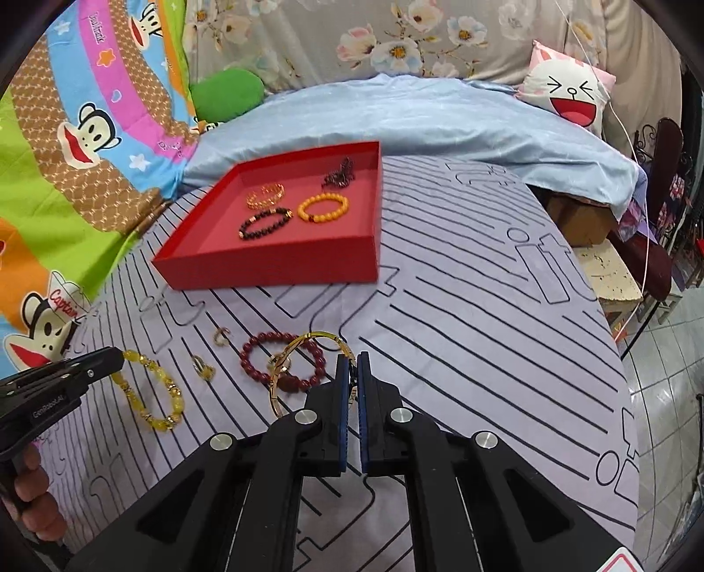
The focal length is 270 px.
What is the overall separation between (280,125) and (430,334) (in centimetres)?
64.3

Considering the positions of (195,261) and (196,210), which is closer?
(195,261)

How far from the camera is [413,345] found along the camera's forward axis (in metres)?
0.191

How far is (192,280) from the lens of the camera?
253 mm

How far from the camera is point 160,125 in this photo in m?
0.537

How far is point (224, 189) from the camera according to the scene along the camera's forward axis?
365 millimetres

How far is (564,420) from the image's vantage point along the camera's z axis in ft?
0.427

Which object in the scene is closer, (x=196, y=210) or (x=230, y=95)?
(x=196, y=210)

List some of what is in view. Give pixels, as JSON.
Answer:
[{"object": "yellow bead bracelet", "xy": [152, 394]}]

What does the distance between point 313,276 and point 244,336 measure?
3.13 inches

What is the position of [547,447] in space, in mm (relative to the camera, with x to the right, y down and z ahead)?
(126, 98, 123)

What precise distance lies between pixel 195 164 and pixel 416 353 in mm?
638

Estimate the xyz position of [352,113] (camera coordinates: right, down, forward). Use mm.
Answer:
(-3, -447, 559)

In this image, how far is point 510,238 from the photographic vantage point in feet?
0.811

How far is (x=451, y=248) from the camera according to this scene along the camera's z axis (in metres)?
0.250

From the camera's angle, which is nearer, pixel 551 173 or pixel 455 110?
pixel 551 173

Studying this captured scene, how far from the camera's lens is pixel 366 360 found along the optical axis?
0.379 ft

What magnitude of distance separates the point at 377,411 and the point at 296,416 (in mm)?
26
